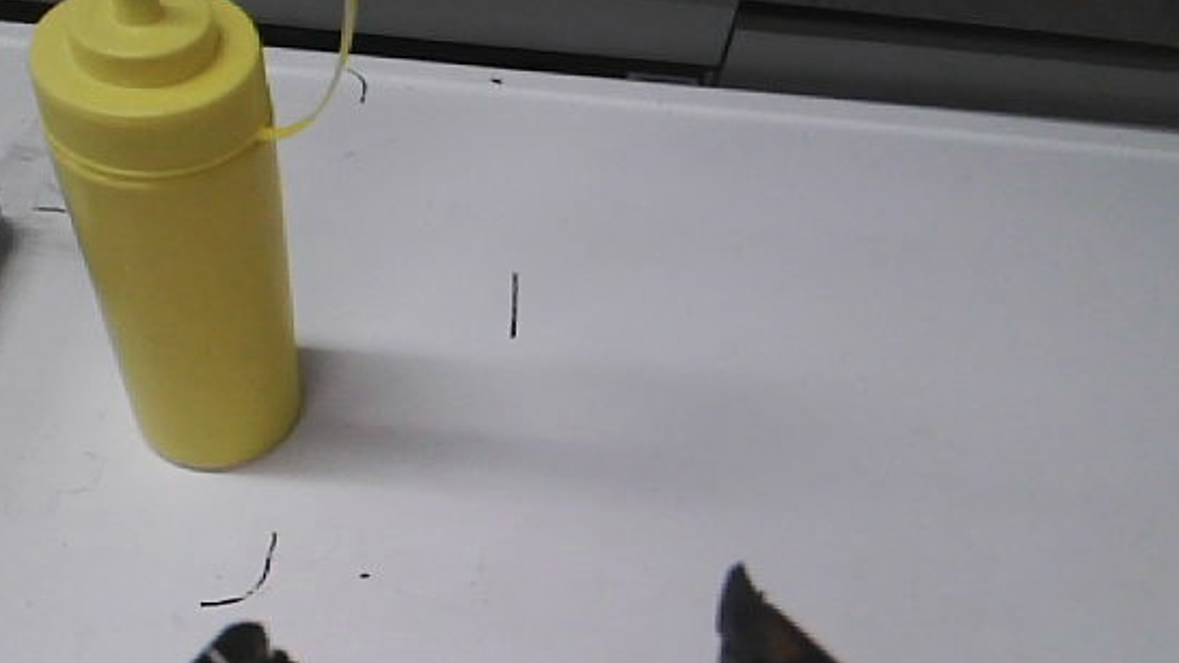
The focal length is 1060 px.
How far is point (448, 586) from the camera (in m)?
0.38
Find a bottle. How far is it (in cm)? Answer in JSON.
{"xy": [150, 78], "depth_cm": 27.3}
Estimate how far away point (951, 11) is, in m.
0.52
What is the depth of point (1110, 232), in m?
0.52
